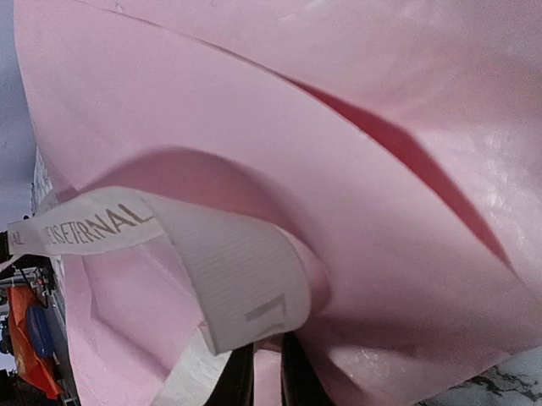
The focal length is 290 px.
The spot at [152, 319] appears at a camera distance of 116 millimeters.
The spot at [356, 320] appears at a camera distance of 73 millimeters.
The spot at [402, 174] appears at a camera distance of 64 millimeters.
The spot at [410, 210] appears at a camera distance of 61 millimeters.
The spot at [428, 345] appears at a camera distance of 63 millimeters.
